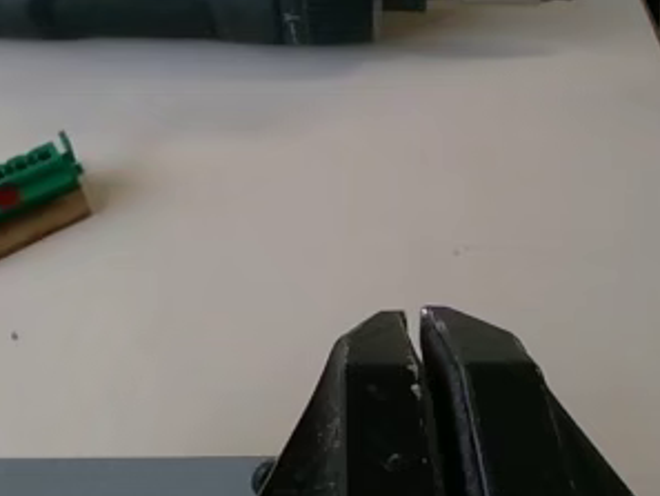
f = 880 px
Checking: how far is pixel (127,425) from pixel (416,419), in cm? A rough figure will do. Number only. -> 16
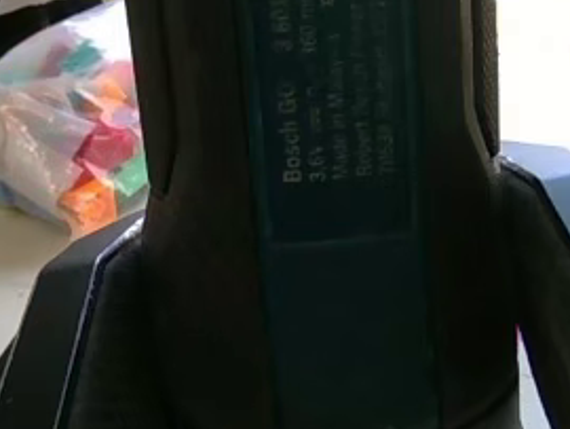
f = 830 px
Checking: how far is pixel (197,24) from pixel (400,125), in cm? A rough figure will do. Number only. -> 2
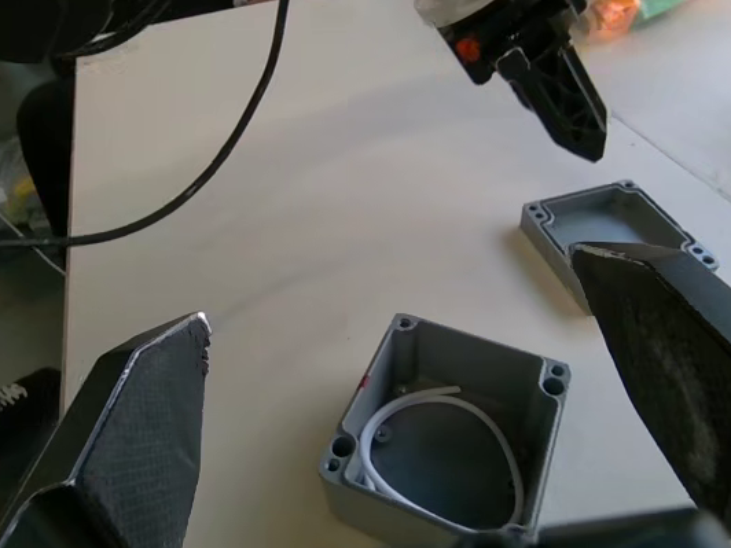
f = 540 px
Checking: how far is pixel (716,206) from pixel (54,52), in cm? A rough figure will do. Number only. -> 36
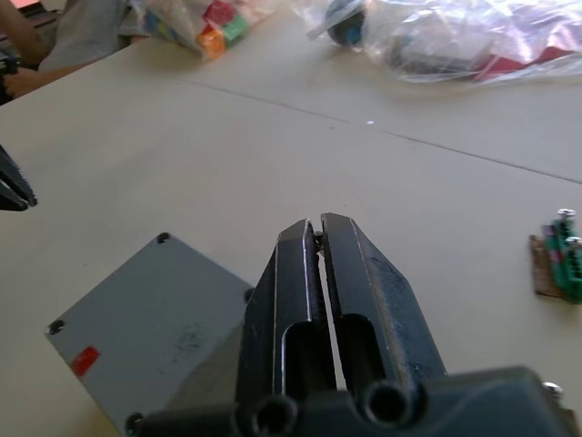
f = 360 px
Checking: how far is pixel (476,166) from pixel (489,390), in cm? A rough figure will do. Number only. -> 25
